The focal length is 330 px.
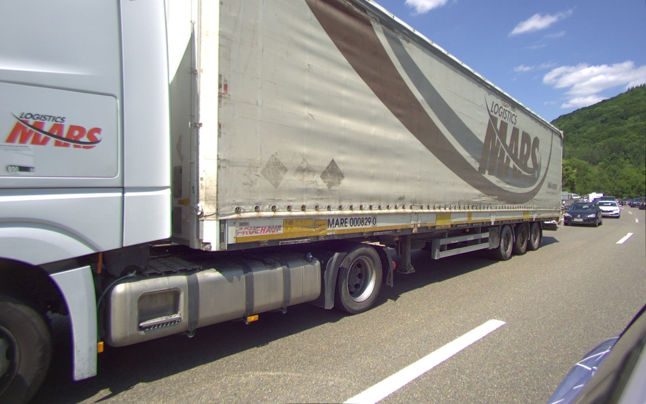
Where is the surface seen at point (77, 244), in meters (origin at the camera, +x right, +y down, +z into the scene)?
(-1.68, 0.31, 2.33)

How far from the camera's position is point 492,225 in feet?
25.5

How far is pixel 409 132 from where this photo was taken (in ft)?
16.9

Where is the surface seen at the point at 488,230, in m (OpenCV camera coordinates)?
(3.89, 0.71, 7.63)

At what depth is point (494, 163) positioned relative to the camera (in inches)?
296

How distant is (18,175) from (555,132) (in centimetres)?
1361

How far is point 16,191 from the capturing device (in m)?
2.16

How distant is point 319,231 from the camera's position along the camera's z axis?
3.82 metres

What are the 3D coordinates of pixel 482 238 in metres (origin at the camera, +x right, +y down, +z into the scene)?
(3.60, 0.86, 7.30)

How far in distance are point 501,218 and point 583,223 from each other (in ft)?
59.0

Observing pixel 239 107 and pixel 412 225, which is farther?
pixel 412 225

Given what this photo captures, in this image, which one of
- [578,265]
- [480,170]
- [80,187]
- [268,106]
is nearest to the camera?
[80,187]

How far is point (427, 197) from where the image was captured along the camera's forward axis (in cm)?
547

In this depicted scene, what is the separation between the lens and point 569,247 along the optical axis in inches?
419

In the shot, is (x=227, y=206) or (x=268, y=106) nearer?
(x=227, y=206)

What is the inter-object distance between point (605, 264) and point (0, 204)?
1048cm

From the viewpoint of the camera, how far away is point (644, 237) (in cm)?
1355

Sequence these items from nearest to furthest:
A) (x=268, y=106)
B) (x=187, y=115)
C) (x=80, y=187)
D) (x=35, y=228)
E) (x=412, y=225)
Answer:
(x=35, y=228) < (x=80, y=187) < (x=187, y=115) < (x=268, y=106) < (x=412, y=225)

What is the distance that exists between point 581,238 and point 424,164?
11.8 m

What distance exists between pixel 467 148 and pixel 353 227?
361 cm

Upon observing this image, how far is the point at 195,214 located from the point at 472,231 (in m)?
6.66

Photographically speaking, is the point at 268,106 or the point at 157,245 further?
the point at 157,245

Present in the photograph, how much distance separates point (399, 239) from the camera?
606 cm
